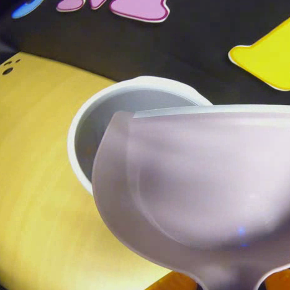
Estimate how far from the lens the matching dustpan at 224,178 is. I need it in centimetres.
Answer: 14.8 centimetres
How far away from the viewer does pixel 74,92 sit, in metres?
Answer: 0.585 metres
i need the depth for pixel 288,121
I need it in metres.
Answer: 0.134 metres
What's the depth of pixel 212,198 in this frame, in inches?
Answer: 5.7 inches
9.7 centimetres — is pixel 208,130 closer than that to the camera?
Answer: No
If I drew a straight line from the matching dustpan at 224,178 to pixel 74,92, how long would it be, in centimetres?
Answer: 57.3 centimetres
